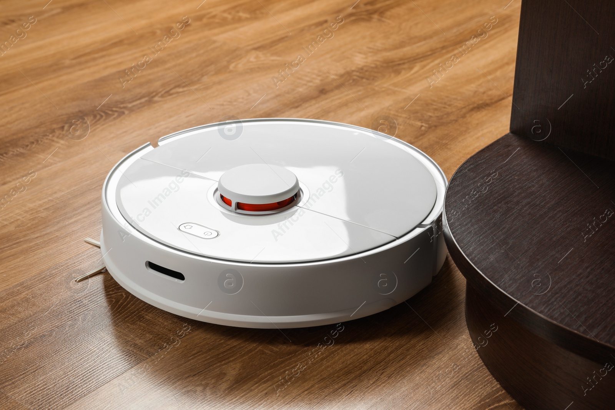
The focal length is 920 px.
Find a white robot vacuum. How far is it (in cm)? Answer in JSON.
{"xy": [275, 222], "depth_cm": 92.7}
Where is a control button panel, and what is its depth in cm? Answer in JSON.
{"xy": [198, 230], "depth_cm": 91.4}
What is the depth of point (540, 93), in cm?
93.5
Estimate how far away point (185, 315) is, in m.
0.91
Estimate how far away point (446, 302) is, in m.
0.96
